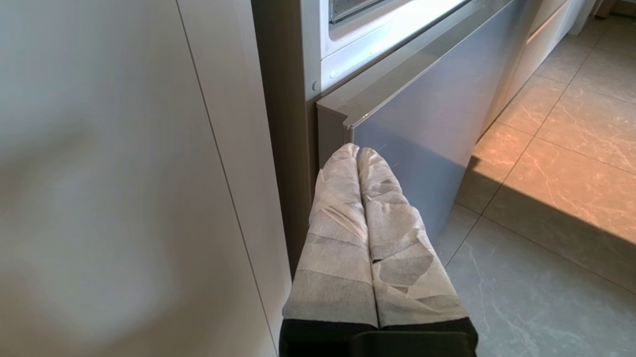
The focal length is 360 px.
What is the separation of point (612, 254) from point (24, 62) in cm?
158.0

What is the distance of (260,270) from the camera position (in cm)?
53.9

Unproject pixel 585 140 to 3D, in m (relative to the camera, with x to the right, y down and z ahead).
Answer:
(1.243, -0.178, 1.642)

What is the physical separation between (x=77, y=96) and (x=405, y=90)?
326mm

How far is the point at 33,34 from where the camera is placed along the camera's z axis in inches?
7.97

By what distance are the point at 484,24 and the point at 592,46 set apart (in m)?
2.405

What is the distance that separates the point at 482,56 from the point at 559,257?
92.5 cm

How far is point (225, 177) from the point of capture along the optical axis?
0.382 metres

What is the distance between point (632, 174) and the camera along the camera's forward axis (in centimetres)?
148.1

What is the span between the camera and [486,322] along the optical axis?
3.432 ft

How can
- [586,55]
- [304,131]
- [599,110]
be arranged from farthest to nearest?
1. [586,55]
2. [599,110]
3. [304,131]

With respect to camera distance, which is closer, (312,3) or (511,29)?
(312,3)

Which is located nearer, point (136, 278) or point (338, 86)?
point (136, 278)

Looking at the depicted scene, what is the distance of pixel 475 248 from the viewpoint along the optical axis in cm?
122.8

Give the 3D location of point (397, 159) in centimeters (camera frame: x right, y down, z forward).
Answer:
(11.3, -2.7, 51.4)

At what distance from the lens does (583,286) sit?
112.6 centimetres

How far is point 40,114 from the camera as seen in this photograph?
222 mm

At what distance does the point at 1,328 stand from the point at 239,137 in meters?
0.239

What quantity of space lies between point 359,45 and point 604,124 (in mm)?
1873

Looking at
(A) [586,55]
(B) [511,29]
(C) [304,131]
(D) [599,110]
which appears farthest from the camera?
(A) [586,55]

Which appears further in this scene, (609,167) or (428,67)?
(609,167)

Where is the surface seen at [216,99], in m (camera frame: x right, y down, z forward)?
(-0.091, -0.071, 0.323)

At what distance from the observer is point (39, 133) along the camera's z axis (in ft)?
0.742
